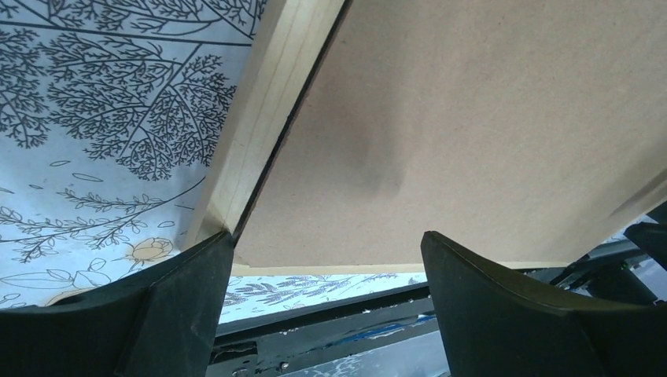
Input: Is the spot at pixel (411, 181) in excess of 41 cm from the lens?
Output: no
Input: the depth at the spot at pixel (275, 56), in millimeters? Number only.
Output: 104
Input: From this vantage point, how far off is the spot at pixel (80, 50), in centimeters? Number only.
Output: 9
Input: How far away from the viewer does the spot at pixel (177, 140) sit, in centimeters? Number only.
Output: 12
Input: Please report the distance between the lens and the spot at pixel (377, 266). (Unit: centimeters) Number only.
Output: 23
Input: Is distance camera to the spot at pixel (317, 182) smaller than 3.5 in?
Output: no
